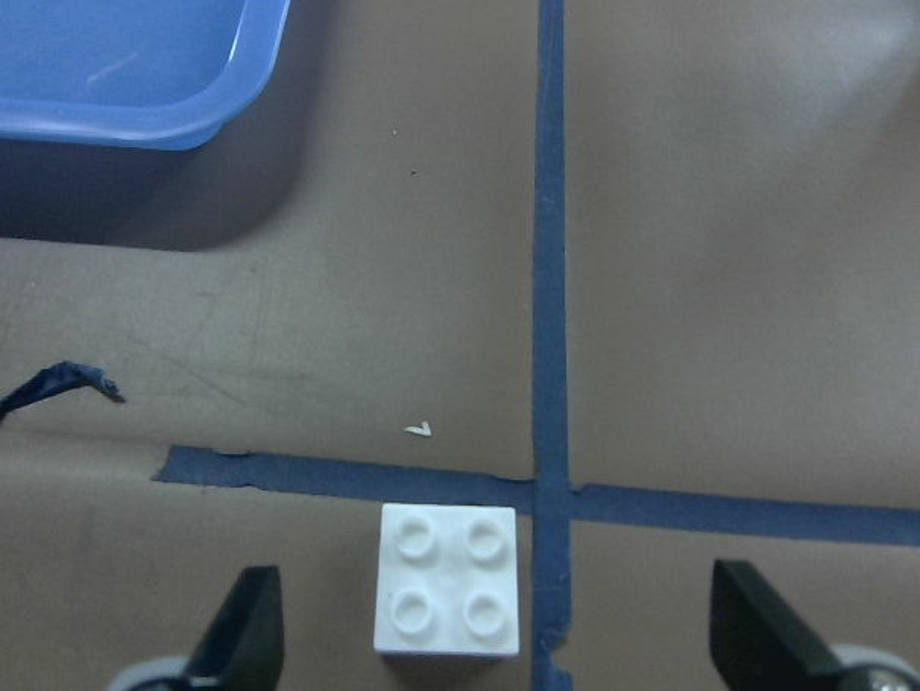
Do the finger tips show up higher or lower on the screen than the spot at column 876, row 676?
higher
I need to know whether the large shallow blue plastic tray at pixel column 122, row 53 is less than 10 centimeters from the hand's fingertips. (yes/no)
no
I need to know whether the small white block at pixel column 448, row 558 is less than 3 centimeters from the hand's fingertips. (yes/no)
yes
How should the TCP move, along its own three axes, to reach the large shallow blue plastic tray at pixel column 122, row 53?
left 12.8 centimeters; up 14.5 centimeters; forward 11.3 centimeters
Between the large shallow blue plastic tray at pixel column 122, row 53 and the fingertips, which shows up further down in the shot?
the fingertips
